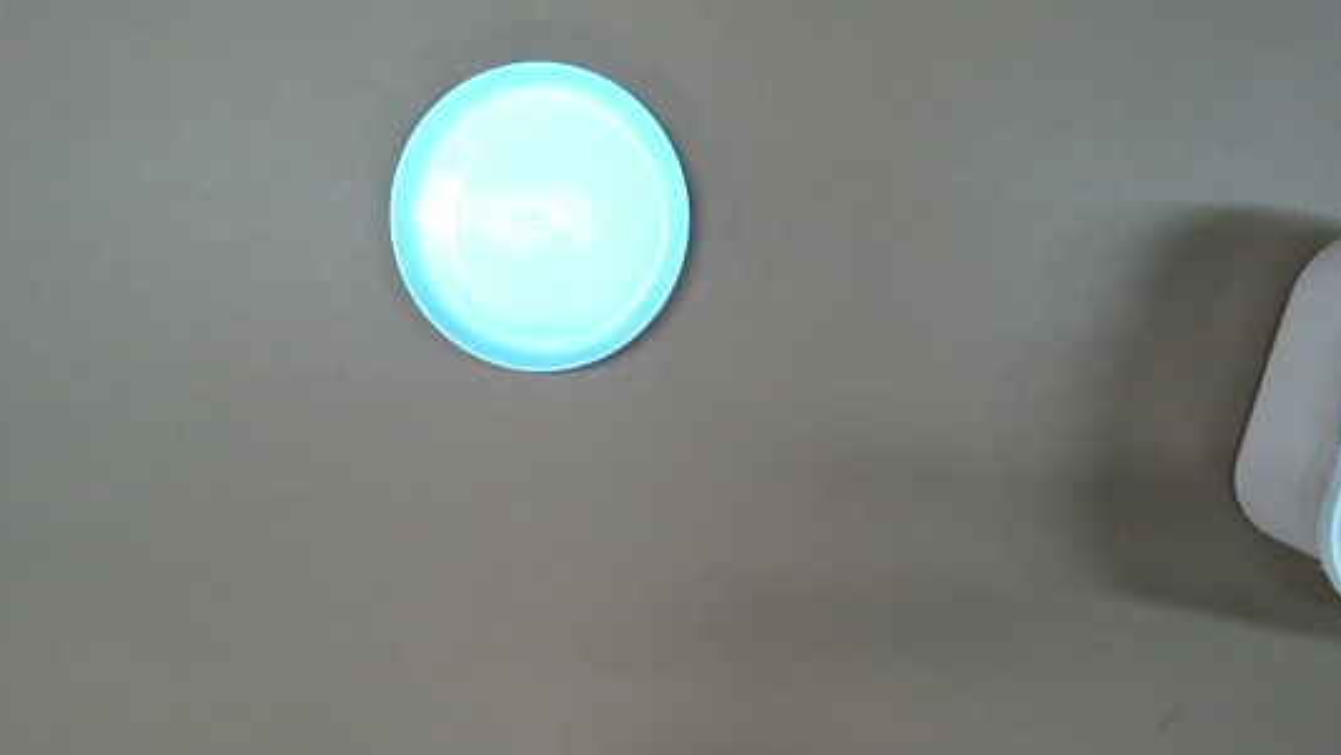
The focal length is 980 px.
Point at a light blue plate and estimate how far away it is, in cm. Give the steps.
Position in the image: (540, 186)
Opposite edges: (540, 63), (540, 369)
Size in pixels = 369 - 63 = 306 px
Real size ~ 18.4 cm
Distance = focal length * real size / size in pixels = 980 * 18.4 / 306 = 58.9 cm
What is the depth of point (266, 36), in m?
0.598
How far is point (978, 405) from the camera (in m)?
0.627
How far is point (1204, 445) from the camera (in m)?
0.628
